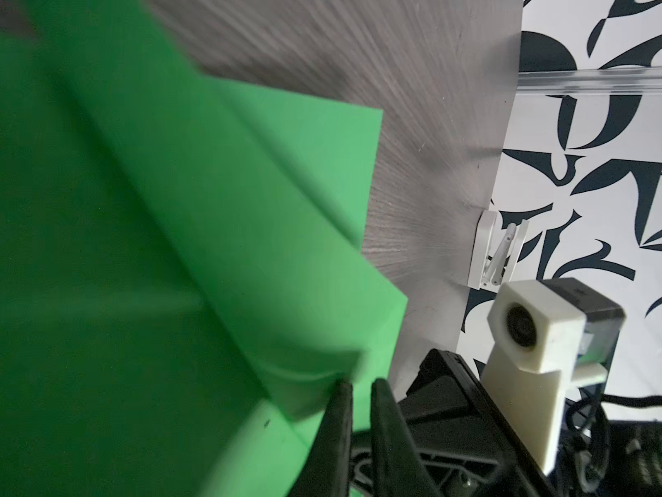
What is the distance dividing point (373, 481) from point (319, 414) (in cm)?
3.6

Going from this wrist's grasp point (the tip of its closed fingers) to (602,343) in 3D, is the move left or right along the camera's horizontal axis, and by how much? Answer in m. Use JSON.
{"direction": "right", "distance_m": 0.112}

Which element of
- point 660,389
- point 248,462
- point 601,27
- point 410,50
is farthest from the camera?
point 660,389

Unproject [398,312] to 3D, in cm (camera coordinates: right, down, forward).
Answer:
(2.9, 2.4, 11.3)

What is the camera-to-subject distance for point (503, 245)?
0.49m

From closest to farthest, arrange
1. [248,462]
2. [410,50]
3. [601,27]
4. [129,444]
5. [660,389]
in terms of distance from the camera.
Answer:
[129,444]
[248,462]
[410,50]
[601,27]
[660,389]

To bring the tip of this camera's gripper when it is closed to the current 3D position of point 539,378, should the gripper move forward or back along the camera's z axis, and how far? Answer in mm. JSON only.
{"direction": "forward", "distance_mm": 24}

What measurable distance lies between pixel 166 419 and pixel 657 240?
2.644ft

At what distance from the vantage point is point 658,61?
45.8 centimetres

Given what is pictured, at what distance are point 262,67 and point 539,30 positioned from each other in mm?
671

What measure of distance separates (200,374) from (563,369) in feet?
0.46

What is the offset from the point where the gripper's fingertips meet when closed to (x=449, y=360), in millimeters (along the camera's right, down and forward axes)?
(58, 11, 56)

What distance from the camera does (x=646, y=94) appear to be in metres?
0.49

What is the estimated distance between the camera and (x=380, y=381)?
3.53 inches

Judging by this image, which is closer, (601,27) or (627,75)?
(601,27)

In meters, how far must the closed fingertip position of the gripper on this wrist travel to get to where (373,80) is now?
0.11

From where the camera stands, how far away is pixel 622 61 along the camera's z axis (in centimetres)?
48.1

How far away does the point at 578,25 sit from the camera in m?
0.44

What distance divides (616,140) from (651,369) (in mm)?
441

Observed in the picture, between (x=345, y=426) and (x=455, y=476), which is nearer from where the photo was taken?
(x=345, y=426)

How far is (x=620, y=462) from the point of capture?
0.14 meters

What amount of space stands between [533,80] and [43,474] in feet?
2.76

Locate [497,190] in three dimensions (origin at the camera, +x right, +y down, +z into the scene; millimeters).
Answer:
(416, -135, 645)

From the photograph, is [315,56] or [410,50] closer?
[315,56]

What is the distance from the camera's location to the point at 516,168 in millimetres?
622

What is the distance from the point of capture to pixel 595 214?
0.54 m

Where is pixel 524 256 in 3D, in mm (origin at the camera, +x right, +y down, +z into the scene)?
(460, 18, 612)
